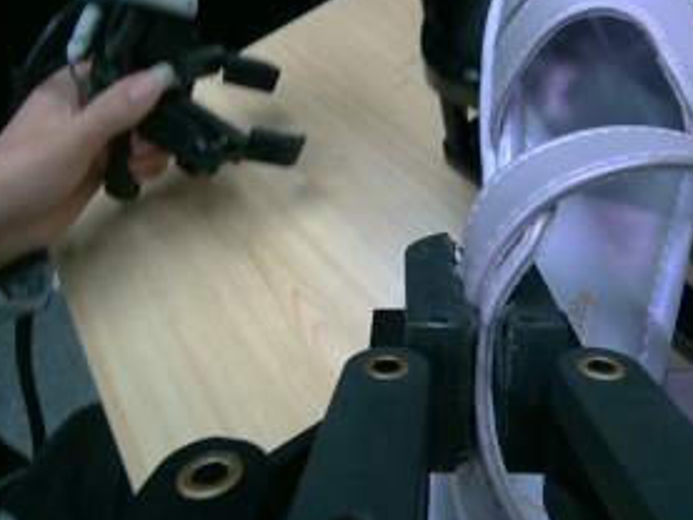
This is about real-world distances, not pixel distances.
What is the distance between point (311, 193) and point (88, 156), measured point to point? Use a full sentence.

The distance from point (311, 193) to point (88, 156) is 5.4 inches.

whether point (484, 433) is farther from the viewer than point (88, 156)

no

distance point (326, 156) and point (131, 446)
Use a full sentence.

The distance from point (326, 156) to point (131, 446) is 8.9 inches.

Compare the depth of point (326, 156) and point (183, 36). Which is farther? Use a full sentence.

Of point (326, 156) and point (183, 36), the one farther from the camera is point (326, 156).

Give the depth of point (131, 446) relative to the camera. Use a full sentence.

The distance between the lens and point (131, 446) is 12.5 inches.

